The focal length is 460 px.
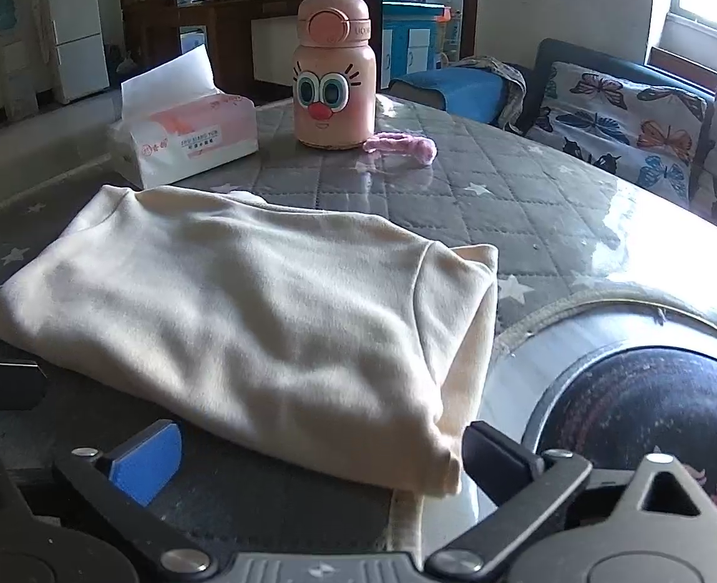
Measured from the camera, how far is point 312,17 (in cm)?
37.1

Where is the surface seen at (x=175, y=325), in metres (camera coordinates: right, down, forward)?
(-0.086, 0.016, 0.206)

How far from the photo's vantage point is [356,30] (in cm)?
38.4

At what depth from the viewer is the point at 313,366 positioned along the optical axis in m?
0.19

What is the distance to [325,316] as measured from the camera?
8.32 inches

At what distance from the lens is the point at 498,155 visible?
468 millimetres

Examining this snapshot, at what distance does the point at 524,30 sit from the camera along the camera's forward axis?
1706mm

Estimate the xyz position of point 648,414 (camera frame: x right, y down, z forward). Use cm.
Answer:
(15.4, 6.2, 20.3)

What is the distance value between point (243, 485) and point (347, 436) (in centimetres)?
4.7

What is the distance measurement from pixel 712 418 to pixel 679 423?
0.03 m

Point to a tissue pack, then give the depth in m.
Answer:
[187,138], 0.371 m

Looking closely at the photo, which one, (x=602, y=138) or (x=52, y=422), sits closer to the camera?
(x=52, y=422)

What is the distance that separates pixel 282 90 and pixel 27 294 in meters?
3.03

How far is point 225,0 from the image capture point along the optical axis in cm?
212.9

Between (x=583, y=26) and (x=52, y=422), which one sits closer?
(x=52, y=422)

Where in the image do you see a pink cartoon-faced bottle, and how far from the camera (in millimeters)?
(334, 75), 397 millimeters

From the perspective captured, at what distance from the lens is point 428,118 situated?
0.56 m

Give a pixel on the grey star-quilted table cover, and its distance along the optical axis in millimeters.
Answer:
(477, 181), 404 millimeters

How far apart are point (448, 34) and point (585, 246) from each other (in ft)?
12.52

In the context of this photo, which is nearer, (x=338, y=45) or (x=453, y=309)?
(x=453, y=309)
